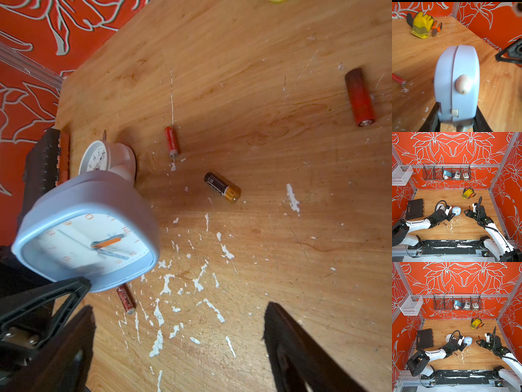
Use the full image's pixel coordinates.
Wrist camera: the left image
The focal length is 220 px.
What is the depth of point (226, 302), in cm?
24.3
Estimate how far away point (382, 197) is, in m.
0.176
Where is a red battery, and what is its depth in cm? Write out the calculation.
Position in the image: (360, 98)
Opposite edges: (353, 69), (366, 125)
Apparent size = √((366 - 353)² + (125 - 69)²) = 57 px
True size ≈ 5.0 cm
Distance from the camera = focal length · true size / apparent size = 220 · 5.0 / 57 = 19.3 cm
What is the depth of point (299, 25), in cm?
24.7
